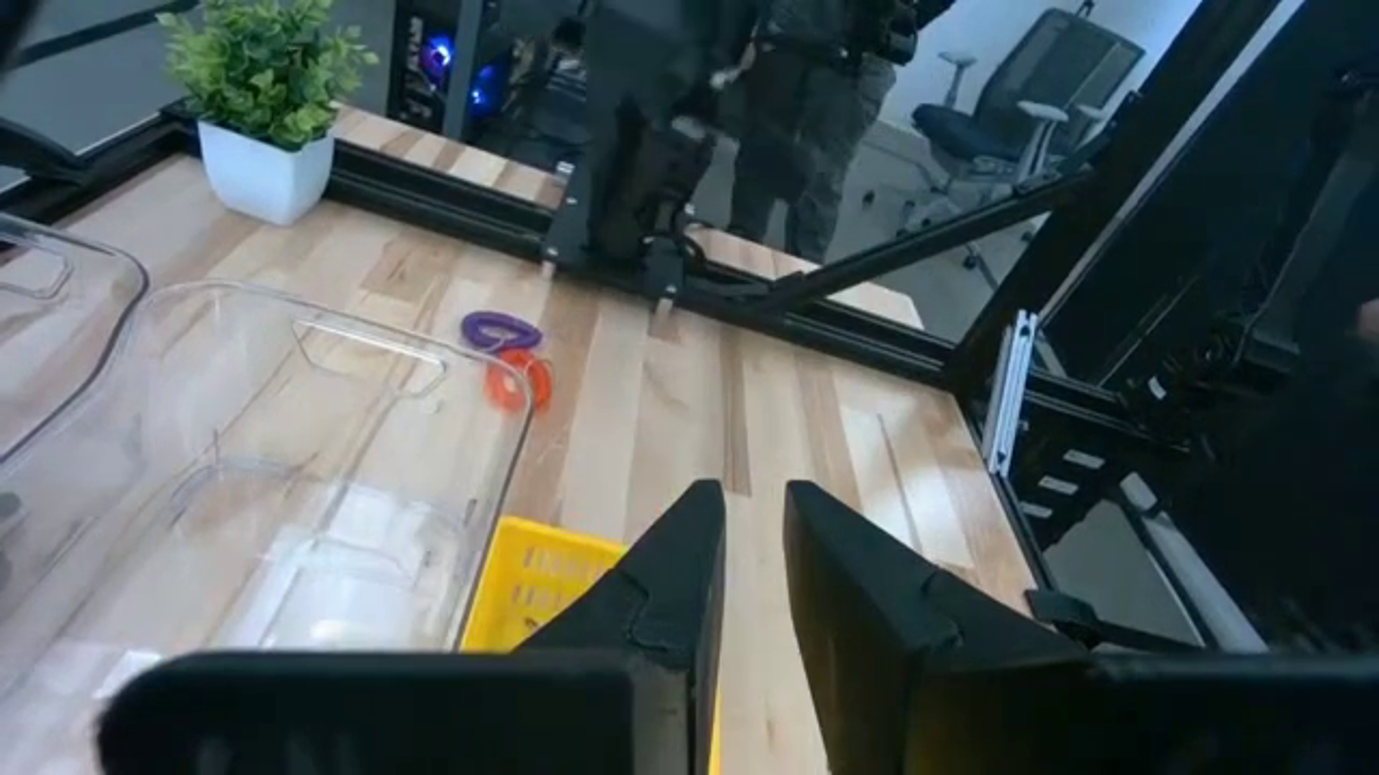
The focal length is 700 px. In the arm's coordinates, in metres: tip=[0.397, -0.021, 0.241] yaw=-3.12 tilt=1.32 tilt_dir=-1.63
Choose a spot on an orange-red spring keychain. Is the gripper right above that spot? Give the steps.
Orange-red spring keychain: at (533, 367)
Where the gripper would land: below the picture
Gap right in the picture ≈ -0.068 m
Gap up in the picture ≈ 0.348 m
Picture right, in the arm's axes = (cos(yaw), sin(yaw)) = (cos(-3.12), sin(-3.12)) = (-1.000, -0.022)
Picture up, in the arm's axes = (-sin(yaw), cos(yaw)) = (0.022, -1.000)
Move = gap right × picture right + gap up × picture up = -0.068 × (-1.000, -0.022) + 0.348 × (0.022, -1.000) = (0.076, -0.347) m
New position = tip + move = (0.397, -0.021) + (0.076, -0.347) = (0.473, -0.368) m
Length of the move = √(0.076² + (-0.347)²) = 0.355 m
Lined up (within 0.02 m)? 0.355 ≥ 0.02, so no
